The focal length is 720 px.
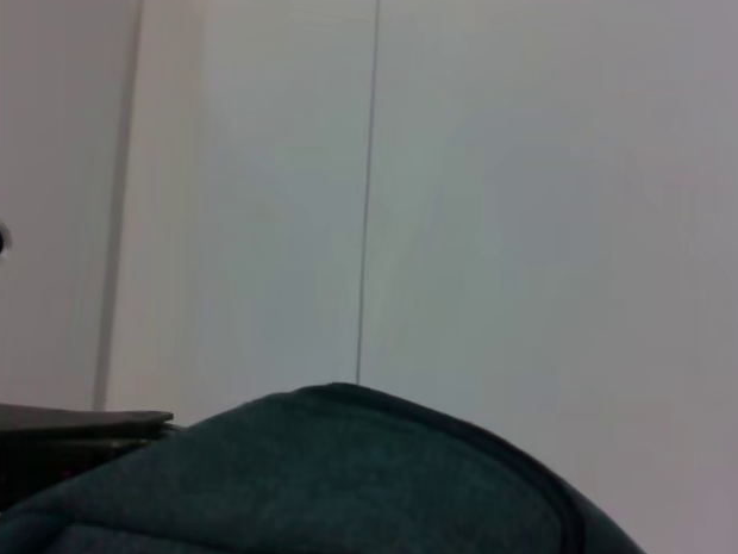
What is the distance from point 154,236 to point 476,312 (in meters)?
0.67

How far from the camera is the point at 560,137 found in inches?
19.82

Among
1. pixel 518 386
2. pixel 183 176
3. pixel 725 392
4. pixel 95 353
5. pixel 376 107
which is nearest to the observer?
pixel 725 392

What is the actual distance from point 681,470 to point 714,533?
0.124 feet

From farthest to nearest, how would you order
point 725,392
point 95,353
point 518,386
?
point 95,353, point 518,386, point 725,392

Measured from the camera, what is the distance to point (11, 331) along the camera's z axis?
3.927ft

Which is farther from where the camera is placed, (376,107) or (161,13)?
(161,13)

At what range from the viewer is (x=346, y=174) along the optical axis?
69.5cm

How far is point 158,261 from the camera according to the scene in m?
1.06

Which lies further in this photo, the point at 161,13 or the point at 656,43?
the point at 161,13

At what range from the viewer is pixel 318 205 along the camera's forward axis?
0.73 meters

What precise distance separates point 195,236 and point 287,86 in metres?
0.27

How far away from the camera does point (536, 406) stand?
1.653ft

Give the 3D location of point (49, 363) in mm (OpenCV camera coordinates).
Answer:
(-538, 146, 1230)

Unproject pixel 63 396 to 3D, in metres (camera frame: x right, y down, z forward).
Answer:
(-0.520, 0.203, 1.244)

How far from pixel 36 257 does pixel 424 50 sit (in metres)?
0.85

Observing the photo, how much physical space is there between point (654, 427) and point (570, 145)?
0.19 meters

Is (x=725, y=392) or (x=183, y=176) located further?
(x=183, y=176)

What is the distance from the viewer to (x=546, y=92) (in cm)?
51.3

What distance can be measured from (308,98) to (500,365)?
37.6cm

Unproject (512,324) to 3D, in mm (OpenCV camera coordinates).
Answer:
(105, 35, 524)

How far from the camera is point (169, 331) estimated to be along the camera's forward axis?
100.8 centimetres

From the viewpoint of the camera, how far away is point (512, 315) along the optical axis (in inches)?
20.63
